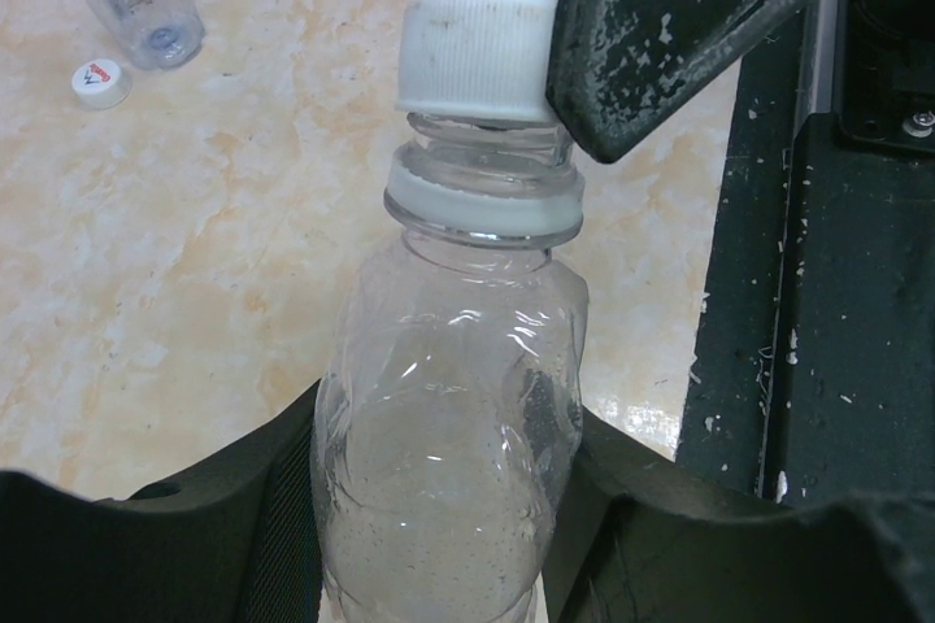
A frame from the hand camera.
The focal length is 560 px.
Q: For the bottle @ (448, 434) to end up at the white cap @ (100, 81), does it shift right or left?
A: Left
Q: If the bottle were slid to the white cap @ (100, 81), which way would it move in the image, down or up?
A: Up
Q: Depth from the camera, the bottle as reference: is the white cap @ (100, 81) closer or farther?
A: Farther
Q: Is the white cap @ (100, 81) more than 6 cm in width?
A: No
